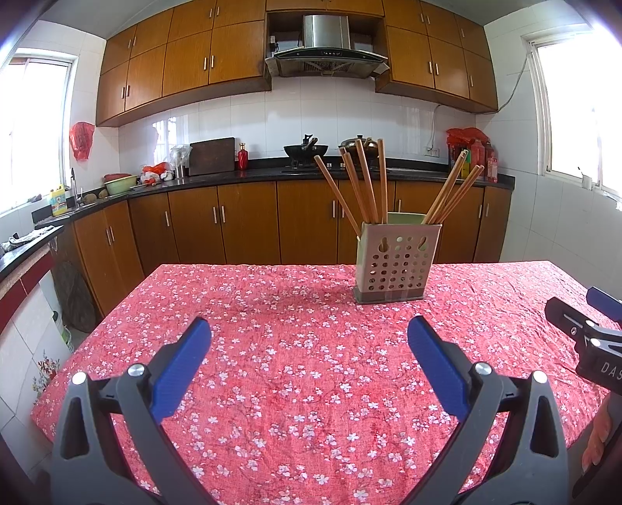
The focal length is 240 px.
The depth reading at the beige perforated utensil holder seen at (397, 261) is 38 cm.
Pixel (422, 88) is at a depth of 142 cm.
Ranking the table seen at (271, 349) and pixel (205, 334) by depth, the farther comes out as the table seen at (271, 349).
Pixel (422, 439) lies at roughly 17 cm from the camera.
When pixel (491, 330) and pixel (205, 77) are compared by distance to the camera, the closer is pixel (491, 330).
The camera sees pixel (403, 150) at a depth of 193 cm.
